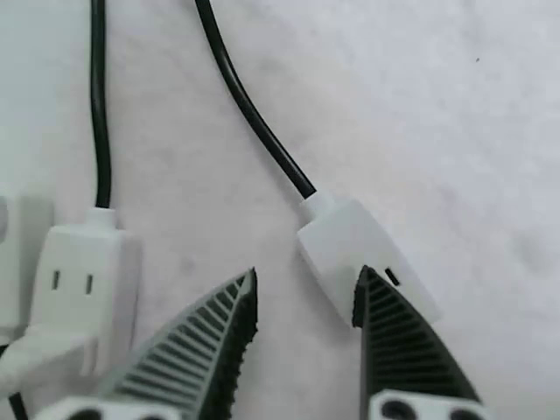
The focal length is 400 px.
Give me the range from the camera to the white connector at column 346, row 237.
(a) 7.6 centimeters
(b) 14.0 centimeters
(b)
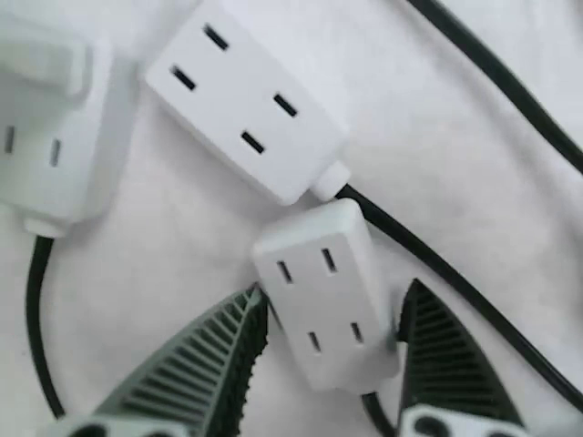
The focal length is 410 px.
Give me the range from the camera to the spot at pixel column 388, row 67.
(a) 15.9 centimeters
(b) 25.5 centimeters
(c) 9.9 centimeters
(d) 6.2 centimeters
(c)
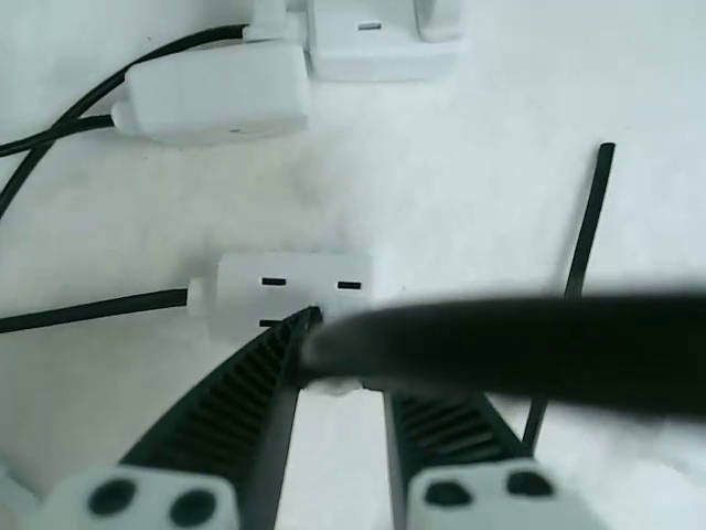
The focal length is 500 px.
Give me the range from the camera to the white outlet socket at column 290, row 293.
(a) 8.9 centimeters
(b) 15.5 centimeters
(b)
